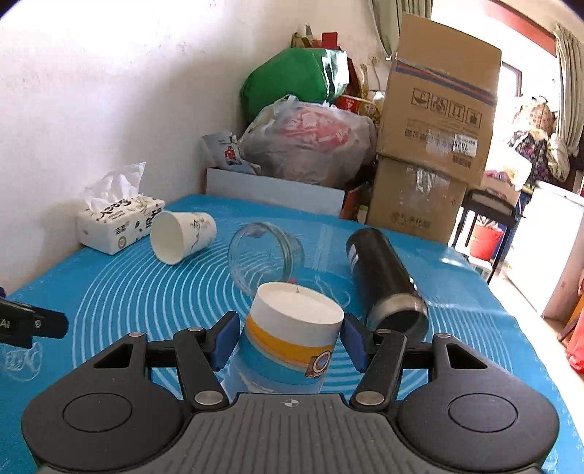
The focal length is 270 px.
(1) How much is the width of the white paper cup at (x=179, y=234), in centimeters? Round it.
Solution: Just about 6 centimeters.
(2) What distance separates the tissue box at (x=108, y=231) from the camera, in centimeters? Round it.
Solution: Looks like 31 centimeters.
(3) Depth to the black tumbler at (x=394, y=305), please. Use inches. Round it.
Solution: About 9 inches from the camera.
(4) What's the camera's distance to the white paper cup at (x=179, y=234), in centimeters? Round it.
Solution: Depth: 31 centimeters.
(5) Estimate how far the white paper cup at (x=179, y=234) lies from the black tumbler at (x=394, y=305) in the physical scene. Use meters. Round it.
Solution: Looks like 0.25 meters.
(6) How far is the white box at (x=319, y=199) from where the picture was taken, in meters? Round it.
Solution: It's 0.63 meters away.
